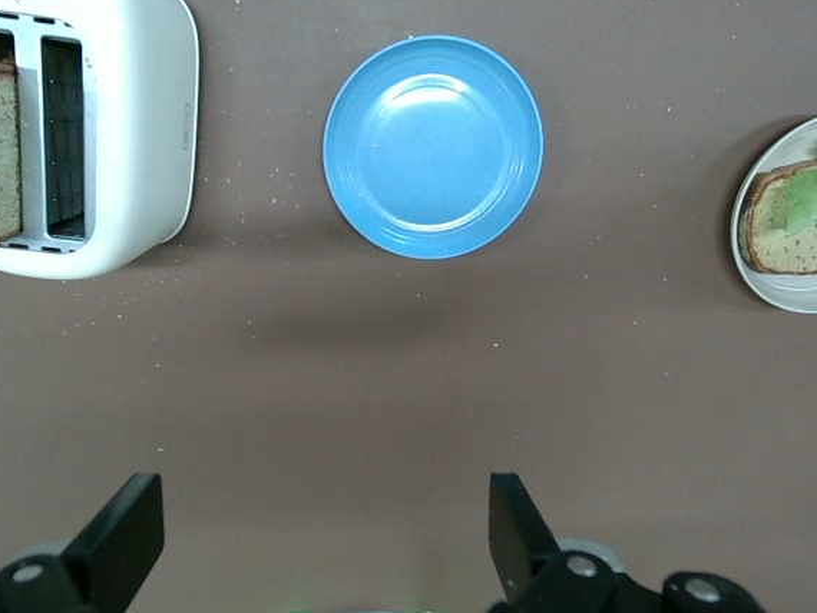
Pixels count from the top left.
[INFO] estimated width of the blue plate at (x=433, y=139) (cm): 19.6
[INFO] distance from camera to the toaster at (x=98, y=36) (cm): 34.2
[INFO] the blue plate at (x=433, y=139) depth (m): 0.514
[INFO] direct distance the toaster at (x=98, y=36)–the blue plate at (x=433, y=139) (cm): 28.8
